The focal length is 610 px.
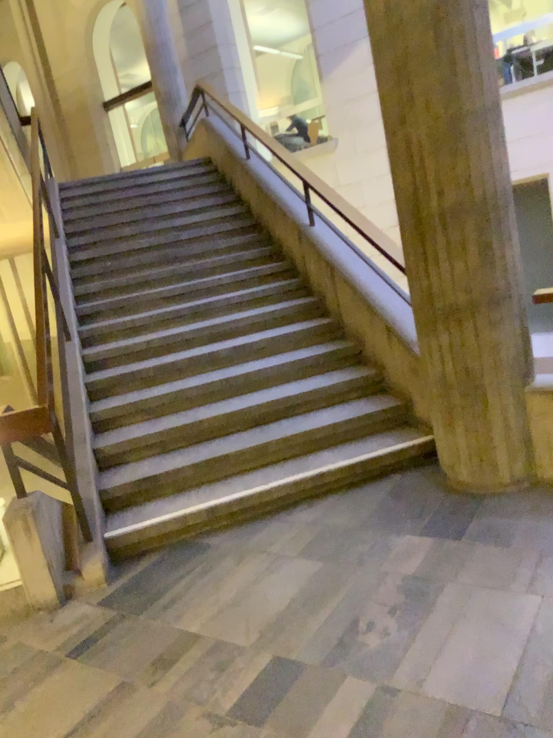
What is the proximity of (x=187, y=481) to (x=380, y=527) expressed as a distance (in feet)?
3.99

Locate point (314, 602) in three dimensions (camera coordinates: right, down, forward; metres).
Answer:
(0.16, 0.97, 2.45)

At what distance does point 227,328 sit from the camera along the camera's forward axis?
15.8ft

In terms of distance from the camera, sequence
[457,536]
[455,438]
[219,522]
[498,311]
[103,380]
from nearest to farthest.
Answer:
[457,536]
[498,311]
[455,438]
[219,522]
[103,380]

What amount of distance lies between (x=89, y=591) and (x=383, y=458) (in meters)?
1.73

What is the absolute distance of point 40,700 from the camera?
7.29 feet

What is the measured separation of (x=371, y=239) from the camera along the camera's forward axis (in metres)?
3.99

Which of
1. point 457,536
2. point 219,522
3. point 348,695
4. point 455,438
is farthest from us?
point 219,522

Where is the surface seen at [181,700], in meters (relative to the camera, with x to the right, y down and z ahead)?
(-0.32, 1.16, 2.08)

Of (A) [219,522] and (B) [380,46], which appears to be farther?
(A) [219,522]

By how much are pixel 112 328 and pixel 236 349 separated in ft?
3.37

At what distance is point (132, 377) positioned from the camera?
4.33 m

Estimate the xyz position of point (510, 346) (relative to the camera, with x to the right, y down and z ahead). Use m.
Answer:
(1.13, -0.07, 2.93)

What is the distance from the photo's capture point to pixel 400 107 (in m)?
2.81

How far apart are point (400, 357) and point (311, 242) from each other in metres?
1.56

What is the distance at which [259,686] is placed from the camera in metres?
2.06

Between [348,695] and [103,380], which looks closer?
[348,695]

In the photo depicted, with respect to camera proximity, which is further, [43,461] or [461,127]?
[43,461]

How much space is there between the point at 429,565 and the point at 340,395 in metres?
1.70

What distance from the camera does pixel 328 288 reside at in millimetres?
4742

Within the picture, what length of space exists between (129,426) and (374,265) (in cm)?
198

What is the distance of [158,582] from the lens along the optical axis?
113 inches

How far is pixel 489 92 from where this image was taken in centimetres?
275
